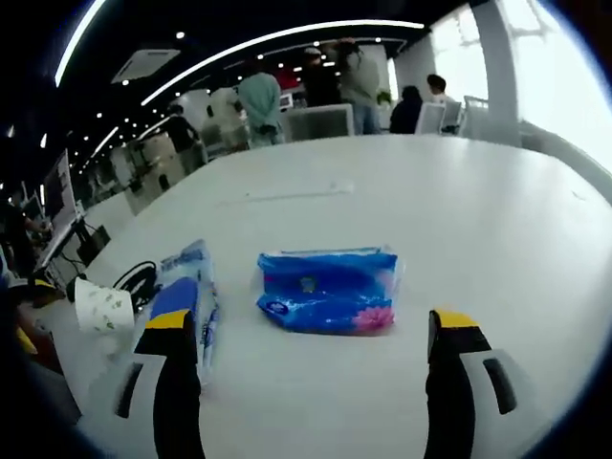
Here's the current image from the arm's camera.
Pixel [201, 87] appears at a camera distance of 355 centimetres.
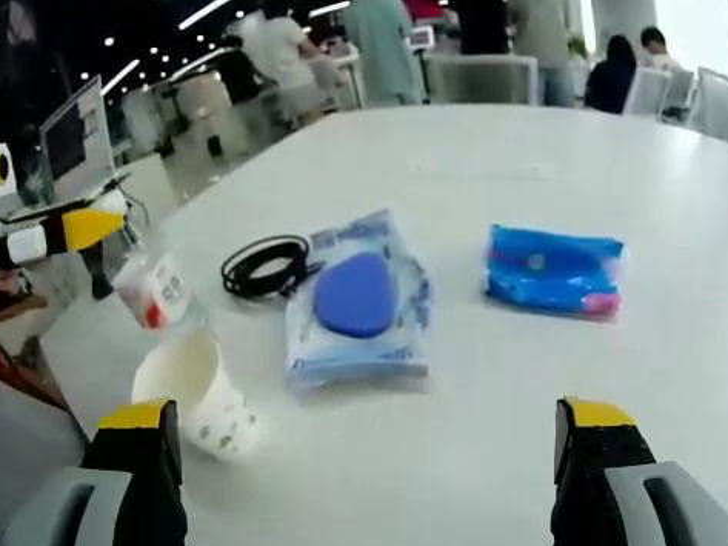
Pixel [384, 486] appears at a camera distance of 17 centimetres.
